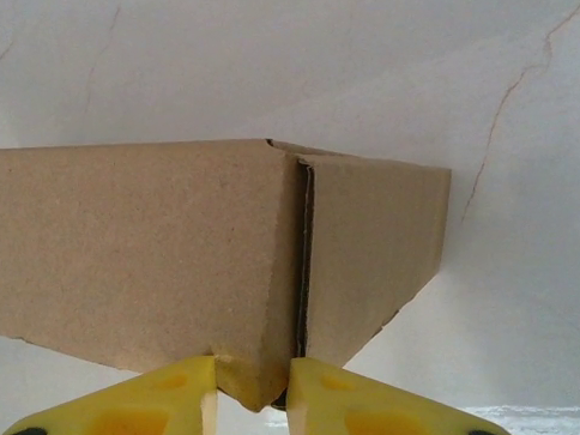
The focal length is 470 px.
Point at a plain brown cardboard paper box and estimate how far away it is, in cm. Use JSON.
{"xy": [255, 253], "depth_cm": 10.9}
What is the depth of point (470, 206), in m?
0.217
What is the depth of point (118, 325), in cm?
13.2
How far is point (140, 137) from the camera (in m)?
0.321
